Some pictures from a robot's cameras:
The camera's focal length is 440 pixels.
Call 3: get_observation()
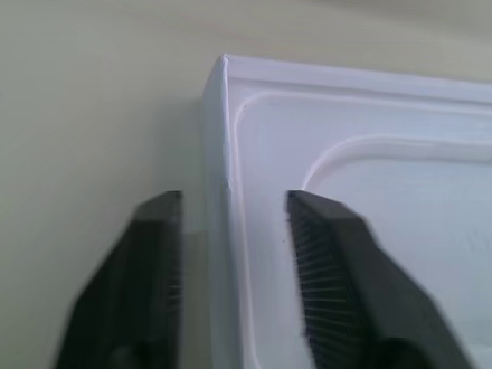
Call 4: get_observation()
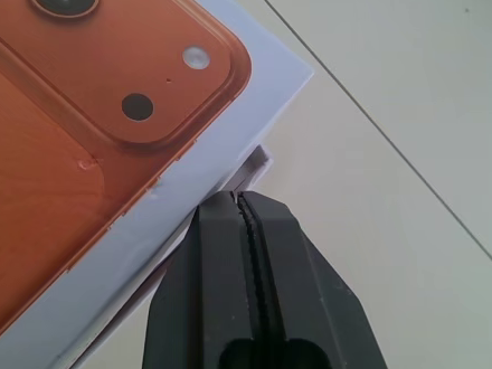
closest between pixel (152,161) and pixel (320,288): pixel (320,288)
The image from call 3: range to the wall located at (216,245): 11cm
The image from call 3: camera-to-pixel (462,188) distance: 14cm
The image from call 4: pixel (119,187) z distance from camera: 8cm
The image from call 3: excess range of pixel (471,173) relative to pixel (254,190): 4cm
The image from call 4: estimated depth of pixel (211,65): 10cm
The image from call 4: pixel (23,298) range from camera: 7cm
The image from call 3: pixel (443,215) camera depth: 14cm
